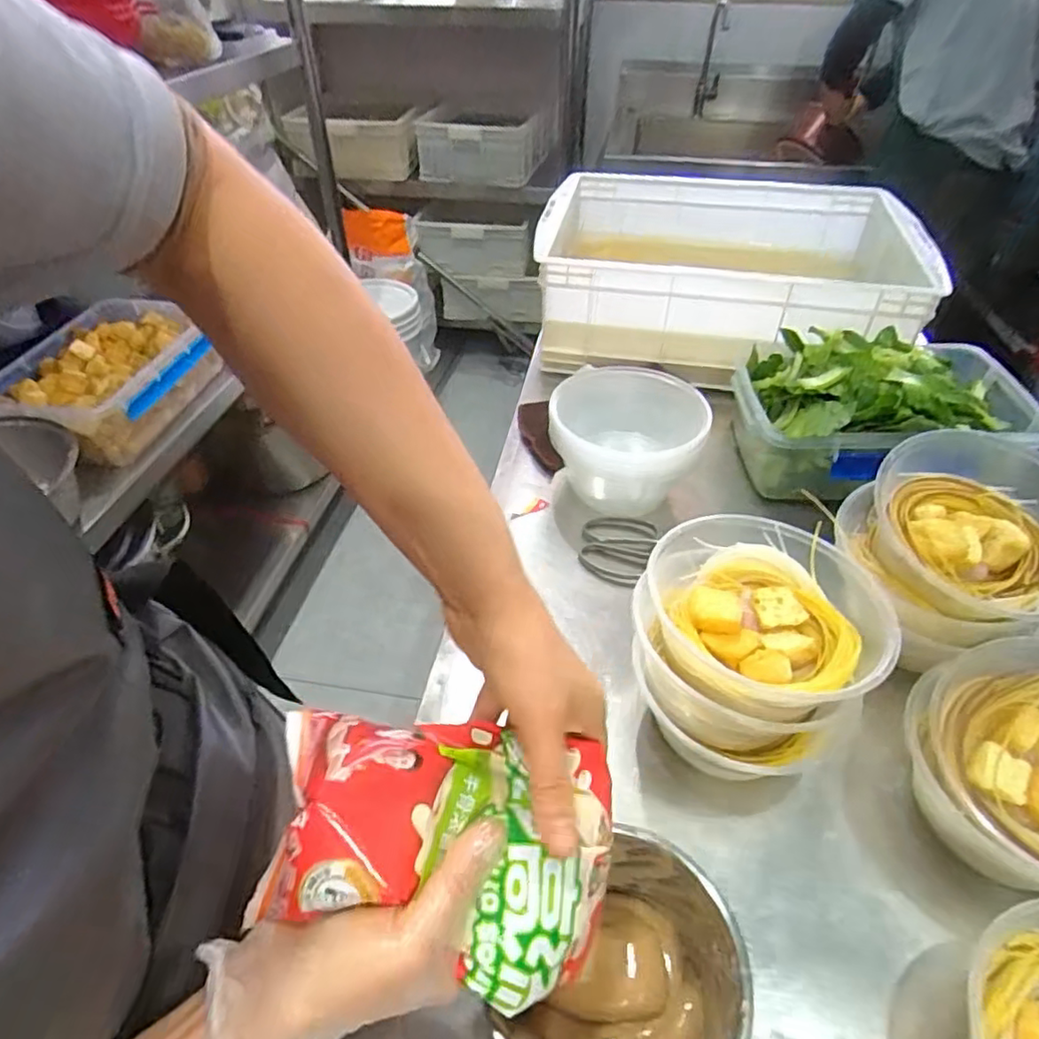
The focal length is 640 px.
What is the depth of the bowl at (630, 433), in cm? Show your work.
Opposite edges: (548, 425), (712, 425)
Physical size ~ 18.4 cm
Apparent size = 712 - 548 = 164 px
Depth = focal length * physical size / apparent size = 640 * 18.4 / 164 = 71.8 cm
